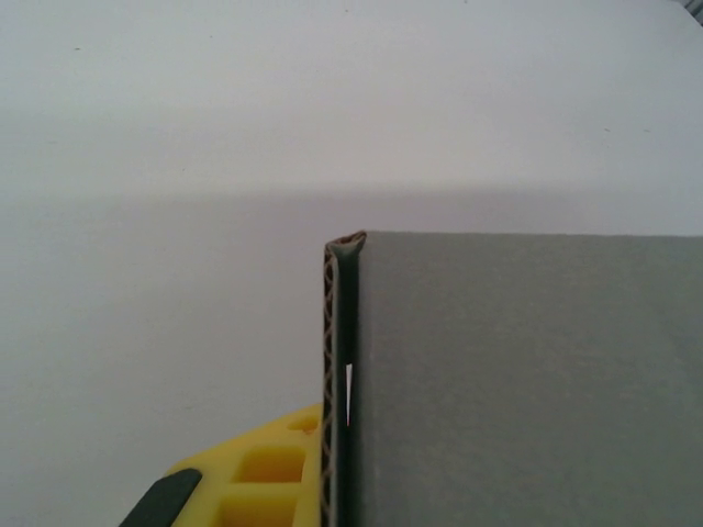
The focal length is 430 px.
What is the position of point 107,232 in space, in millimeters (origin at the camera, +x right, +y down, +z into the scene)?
(-107, -14, 191)

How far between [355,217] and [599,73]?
0.33 metres

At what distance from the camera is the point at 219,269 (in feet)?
0.65

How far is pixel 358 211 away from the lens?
238mm

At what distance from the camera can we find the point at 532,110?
341 millimetres

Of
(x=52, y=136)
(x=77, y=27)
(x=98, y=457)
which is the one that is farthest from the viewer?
(x=77, y=27)

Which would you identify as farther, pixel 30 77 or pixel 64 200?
pixel 30 77

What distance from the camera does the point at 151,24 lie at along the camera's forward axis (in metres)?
0.26

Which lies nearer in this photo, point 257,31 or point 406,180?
point 406,180

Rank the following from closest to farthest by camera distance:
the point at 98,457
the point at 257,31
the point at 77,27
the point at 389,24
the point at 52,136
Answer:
the point at 98,457, the point at 52,136, the point at 77,27, the point at 257,31, the point at 389,24

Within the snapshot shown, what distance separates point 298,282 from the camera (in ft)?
0.68

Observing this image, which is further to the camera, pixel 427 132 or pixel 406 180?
pixel 427 132

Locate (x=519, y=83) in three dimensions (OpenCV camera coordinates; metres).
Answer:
(0.142, -0.149, 0.354)

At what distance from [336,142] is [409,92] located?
3.25 inches

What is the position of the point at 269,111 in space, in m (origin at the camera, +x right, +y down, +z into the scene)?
(-0.046, -0.090, 0.256)

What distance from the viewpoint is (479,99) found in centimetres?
32.6

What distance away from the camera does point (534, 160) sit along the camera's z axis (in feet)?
1.01

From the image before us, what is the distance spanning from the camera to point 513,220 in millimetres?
272

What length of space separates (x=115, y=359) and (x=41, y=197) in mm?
84

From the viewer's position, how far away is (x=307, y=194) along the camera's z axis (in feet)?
0.77

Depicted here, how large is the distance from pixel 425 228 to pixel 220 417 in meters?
0.15

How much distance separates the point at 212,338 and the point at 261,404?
3.5cm
